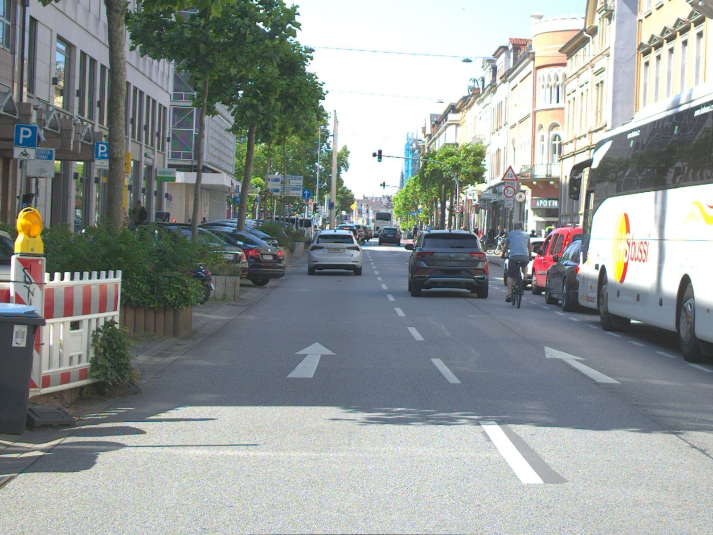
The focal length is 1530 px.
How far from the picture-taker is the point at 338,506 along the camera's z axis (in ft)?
28.1

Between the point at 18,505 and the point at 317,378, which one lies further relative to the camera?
the point at 317,378

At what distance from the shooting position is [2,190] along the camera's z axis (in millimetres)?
48823

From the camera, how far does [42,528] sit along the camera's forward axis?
7787 millimetres

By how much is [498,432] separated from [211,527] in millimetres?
4067

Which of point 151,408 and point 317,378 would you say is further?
point 317,378

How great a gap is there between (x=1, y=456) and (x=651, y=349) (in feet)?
41.8

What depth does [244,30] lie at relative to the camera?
104ft

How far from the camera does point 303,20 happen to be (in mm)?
31554

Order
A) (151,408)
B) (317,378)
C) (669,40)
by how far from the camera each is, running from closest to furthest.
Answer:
(151,408) < (317,378) < (669,40)

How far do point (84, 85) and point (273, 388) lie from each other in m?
48.4

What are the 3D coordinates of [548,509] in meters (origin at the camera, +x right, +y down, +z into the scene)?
(1.07, 1.34, 8.52)

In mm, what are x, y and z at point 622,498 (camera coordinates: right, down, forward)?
(1535, 1322, 8817)

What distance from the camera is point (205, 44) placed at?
31.9 metres

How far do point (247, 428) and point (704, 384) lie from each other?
6.40 metres

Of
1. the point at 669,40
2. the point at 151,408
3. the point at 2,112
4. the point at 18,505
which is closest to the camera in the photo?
the point at 18,505

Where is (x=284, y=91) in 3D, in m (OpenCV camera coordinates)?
(-2.06, -4.99, 43.61)

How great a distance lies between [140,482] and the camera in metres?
9.23

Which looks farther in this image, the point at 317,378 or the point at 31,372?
the point at 317,378

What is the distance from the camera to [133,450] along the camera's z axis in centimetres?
1057

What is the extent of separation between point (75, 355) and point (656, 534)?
6.32 metres

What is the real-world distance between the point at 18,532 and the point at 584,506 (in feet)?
10.3

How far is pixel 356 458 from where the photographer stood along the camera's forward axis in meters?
10.2
